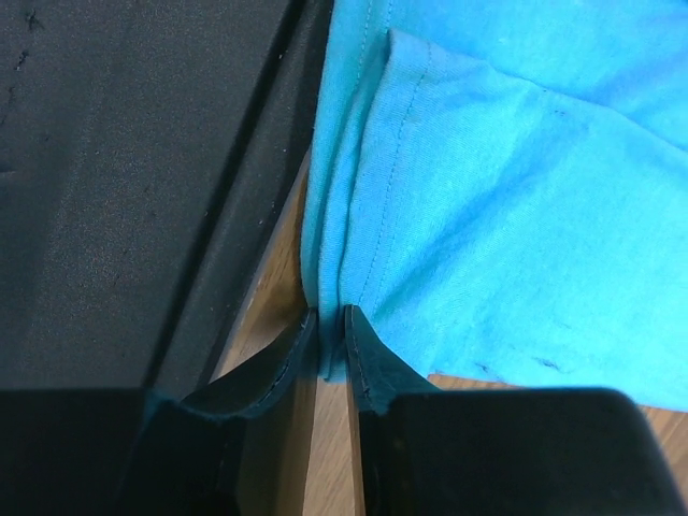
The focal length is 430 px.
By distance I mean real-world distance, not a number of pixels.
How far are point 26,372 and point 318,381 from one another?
0.326 feet

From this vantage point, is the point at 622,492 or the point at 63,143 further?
the point at 63,143

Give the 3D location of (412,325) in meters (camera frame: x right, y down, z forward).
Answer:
(0.024, 0.024, 0.156)

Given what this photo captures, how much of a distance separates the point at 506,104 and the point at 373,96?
0.153ft

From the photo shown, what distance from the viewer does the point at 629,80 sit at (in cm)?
15.2

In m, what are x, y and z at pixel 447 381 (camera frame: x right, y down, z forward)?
(0.042, 0.050, 0.176)

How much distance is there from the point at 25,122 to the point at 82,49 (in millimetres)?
26

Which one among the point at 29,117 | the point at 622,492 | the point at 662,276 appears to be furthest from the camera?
the point at 662,276

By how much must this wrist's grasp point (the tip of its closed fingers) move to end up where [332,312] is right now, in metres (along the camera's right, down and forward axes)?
(0.001, -0.002, -0.003)

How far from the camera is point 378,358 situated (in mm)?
96

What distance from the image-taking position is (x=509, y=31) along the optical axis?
13.9cm

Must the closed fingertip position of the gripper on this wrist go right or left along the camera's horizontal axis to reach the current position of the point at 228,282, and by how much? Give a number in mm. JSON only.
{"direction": "left", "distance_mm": 36}

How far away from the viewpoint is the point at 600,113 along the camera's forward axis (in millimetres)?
150

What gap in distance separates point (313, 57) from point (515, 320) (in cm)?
12.4

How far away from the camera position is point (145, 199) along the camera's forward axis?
133 mm

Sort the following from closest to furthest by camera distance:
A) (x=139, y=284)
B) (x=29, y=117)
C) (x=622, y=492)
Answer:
1. (x=622, y=492)
2. (x=29, y=117)
3. (x=139, y=284)

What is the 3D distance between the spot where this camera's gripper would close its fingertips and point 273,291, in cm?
2.2

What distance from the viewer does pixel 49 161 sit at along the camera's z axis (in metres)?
0.124

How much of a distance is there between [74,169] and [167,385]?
0.079 meters

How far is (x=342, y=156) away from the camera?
0.448 feet

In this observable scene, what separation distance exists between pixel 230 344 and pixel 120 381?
4.0cm

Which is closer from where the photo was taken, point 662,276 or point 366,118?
point 366,118

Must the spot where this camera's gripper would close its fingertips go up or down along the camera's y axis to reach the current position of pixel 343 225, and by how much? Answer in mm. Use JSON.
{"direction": "up", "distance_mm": 31}

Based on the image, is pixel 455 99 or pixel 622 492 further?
pixel 455 99

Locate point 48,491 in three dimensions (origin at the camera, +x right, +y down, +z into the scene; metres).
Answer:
(-0.021, 0.016, 0.030)

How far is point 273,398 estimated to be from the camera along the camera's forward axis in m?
0.073

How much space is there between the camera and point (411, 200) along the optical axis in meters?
0.145
